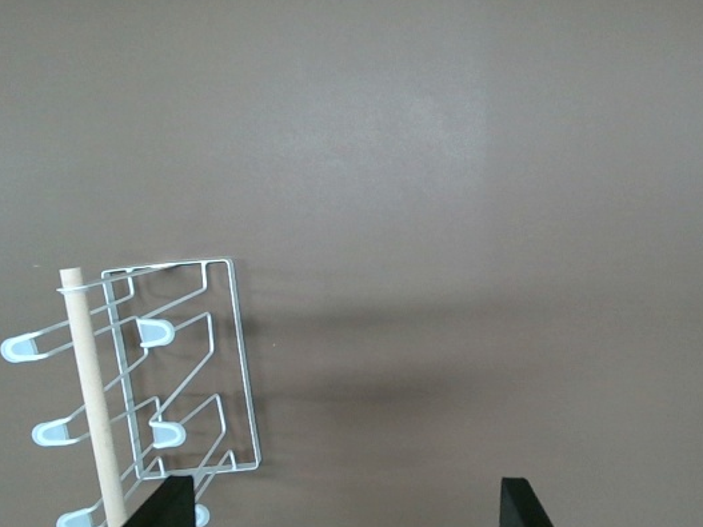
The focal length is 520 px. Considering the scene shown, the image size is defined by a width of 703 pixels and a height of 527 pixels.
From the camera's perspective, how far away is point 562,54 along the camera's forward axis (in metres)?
0.492

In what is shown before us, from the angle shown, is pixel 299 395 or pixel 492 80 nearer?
pixel 492 80

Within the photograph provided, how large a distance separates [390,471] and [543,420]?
0.174m

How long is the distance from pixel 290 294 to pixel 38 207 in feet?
0.879

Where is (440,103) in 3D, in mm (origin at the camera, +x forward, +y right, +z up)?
(505, 87, 155)

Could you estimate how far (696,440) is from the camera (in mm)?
524

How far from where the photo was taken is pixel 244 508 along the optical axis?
56.3cm

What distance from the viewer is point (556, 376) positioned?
20.70 inches

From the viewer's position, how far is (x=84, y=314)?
0.380m

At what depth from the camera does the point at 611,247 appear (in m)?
0.508

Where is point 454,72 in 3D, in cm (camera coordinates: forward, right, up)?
(50.1, 9.9, 18.3)

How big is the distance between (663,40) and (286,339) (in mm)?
472

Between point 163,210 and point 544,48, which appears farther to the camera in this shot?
point 163,210

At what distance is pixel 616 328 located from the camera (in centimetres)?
51.7

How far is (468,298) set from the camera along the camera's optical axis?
52.3cm

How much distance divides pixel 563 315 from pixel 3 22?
0.618 meters

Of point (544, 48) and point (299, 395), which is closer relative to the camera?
point (544, 48)

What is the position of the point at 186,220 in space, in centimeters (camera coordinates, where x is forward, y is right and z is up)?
(53.3, -16.6, 4.2)

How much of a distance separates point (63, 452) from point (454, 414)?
426 millimetres

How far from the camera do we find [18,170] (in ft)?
1.763

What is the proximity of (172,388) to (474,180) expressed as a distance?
381mm
